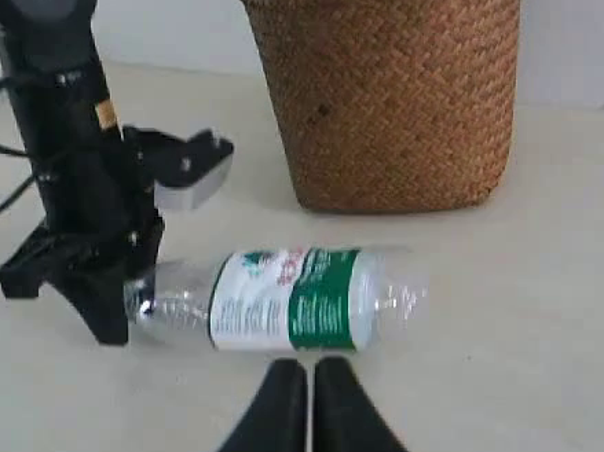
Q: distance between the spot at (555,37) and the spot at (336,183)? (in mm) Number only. 264
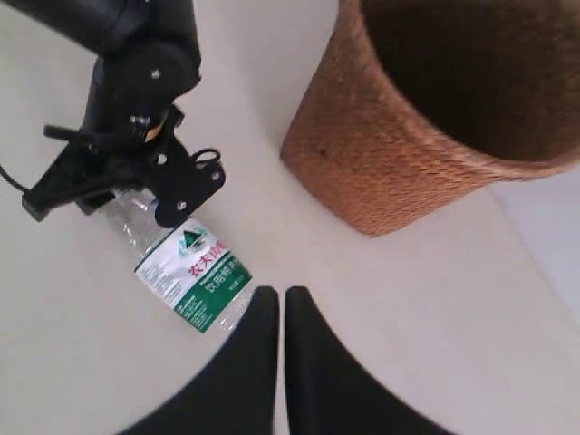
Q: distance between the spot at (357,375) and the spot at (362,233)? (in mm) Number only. 468
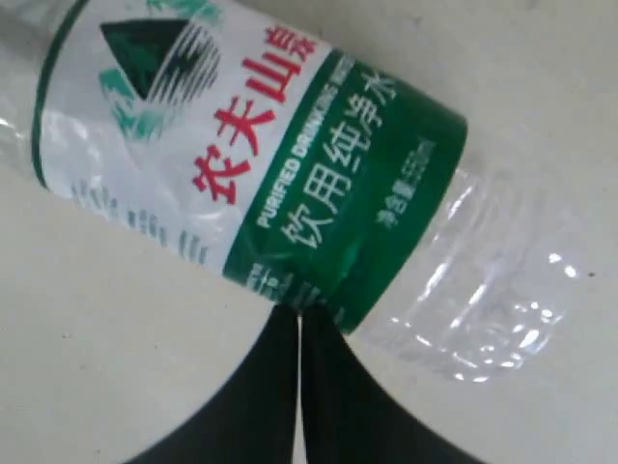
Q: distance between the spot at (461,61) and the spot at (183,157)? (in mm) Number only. 84
